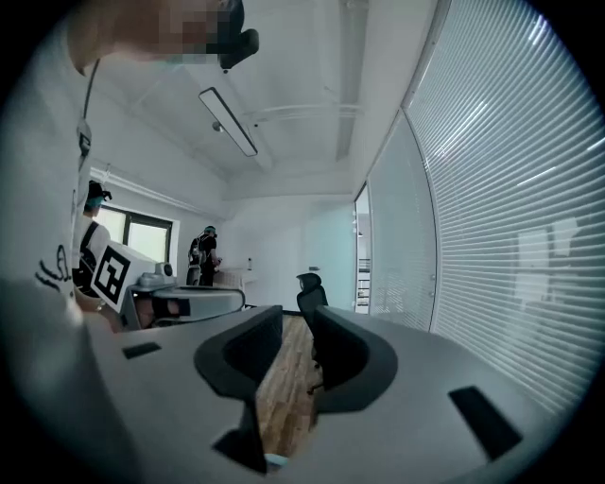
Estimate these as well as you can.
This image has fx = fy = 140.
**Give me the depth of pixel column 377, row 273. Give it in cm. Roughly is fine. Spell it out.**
One hundred forty-eight centimetres.

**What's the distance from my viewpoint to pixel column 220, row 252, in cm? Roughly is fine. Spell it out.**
Three hundred one centimetres.

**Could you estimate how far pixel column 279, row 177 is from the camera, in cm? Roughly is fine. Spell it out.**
Three hundred four centimetres.

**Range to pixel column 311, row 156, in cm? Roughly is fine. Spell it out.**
Two hundred ninety centimetres.

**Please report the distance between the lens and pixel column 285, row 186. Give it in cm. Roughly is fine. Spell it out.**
Two hundred ninety-eight centimetres.

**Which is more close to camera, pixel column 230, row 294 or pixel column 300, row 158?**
Pixel column 230, row 294.

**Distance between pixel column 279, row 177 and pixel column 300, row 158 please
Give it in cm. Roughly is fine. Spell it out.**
Sixty-four centimetres.

